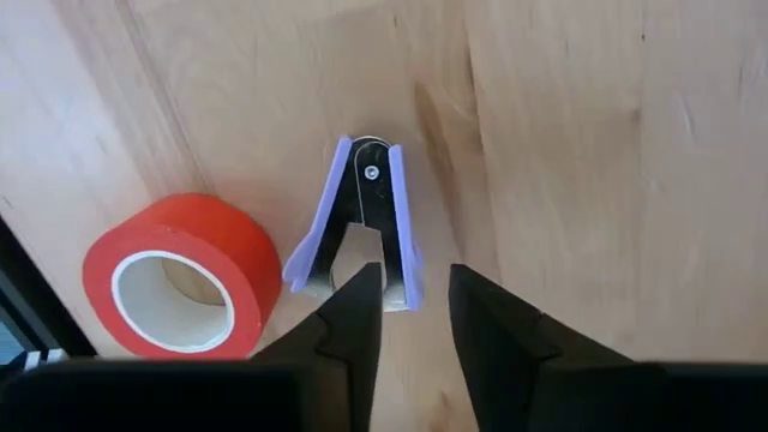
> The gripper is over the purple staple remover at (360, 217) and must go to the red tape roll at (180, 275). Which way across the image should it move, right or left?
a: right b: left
b: left
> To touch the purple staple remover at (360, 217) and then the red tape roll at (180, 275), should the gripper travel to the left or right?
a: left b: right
a: left
